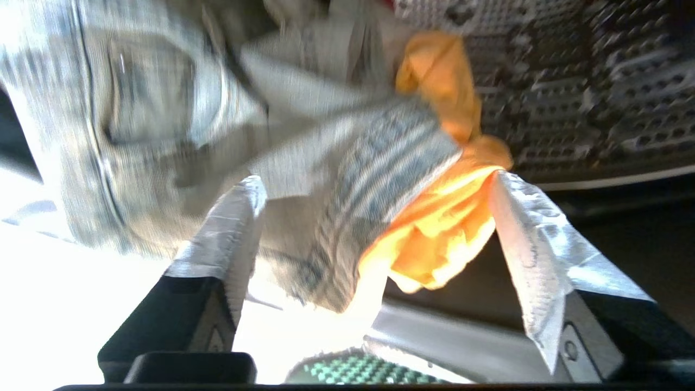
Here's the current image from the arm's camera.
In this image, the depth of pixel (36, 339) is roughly 48 cm.
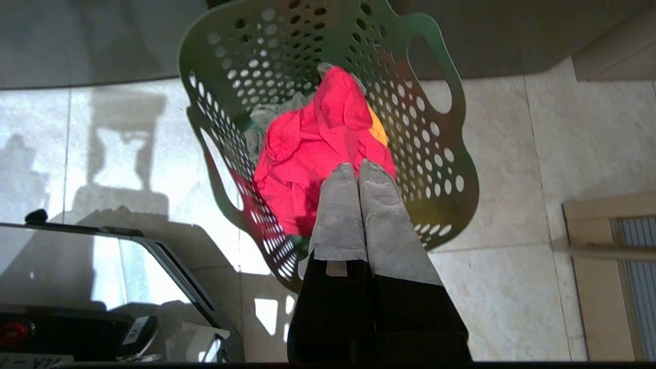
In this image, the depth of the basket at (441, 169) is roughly 47 cm.
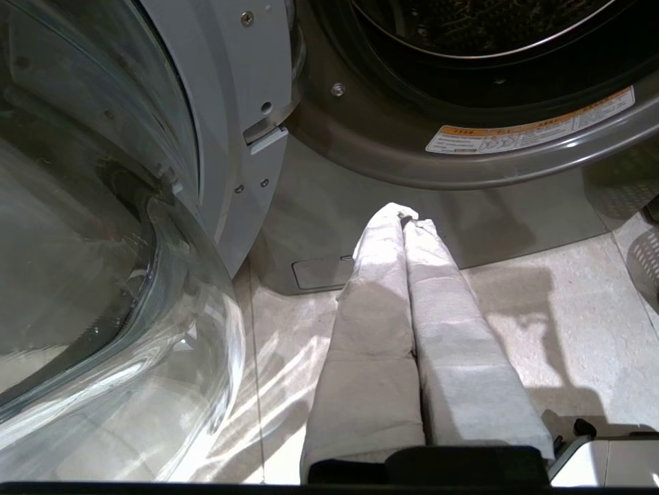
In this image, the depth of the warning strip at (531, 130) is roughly 50 cm.
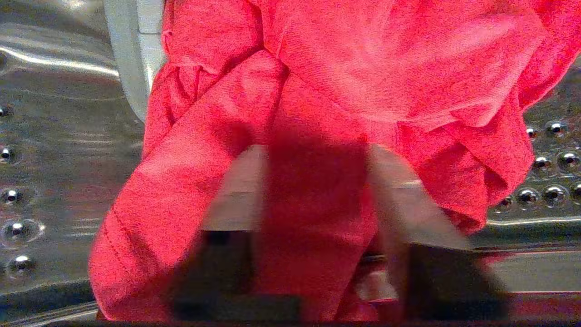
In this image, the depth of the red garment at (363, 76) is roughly 11 cm.
